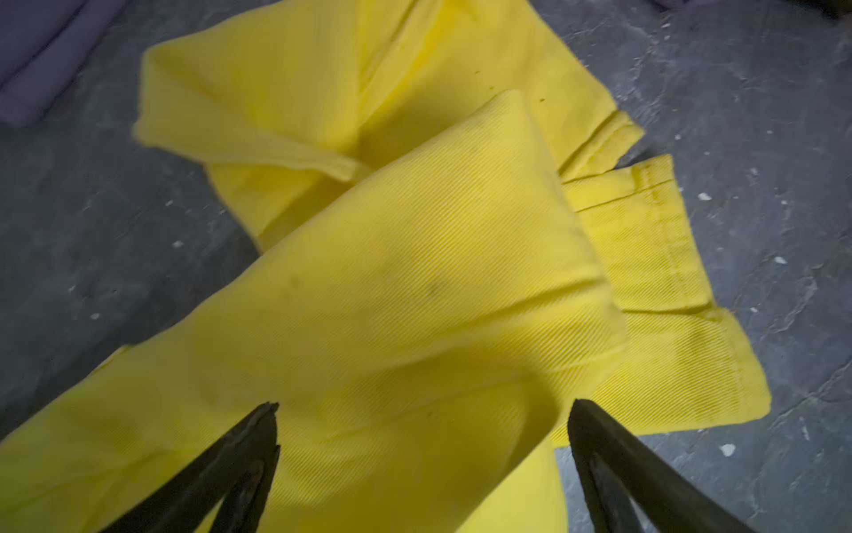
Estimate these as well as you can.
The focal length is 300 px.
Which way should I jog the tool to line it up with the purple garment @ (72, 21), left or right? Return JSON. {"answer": "left"}
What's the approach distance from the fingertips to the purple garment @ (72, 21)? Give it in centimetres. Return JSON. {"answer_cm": 17.3}
